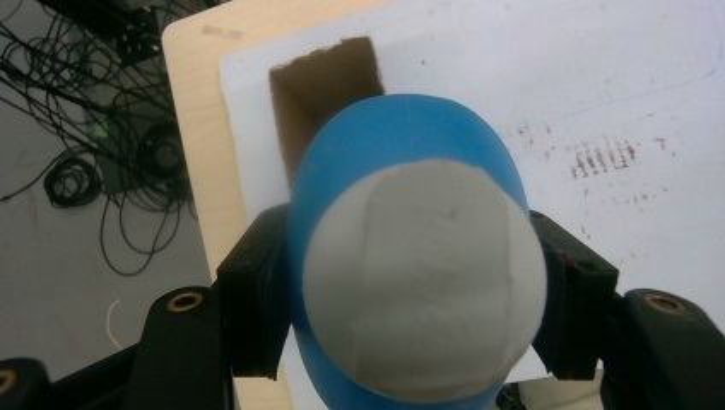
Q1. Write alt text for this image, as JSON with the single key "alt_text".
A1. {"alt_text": "Black gripper jaws grasping a blue object with a white top over a white-covered table"}

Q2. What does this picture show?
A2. A black robotic gripper holds a blue object with a round white top above a table covered in white paper or board, with tangled cables on the floor beside it.

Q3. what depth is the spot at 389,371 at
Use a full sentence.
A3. Relative to the camera, the spot at 389,371 sits at a depth of 6.1 centimetres.

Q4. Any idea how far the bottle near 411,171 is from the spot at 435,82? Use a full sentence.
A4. distance from the bottle near 411,171 to the spot at 435,82 is roughly 43.9 centimetres

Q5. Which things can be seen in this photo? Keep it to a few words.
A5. Gripper, blue-and-white object, table, white sheet, cables

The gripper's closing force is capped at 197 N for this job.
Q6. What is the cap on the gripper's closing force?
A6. The closing force is capped at 197 N.

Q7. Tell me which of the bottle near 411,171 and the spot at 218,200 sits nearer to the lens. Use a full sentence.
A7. Of the bottle near 411,171 and the spot at 218,200, the shallower in depth is the bottle near 411,171.

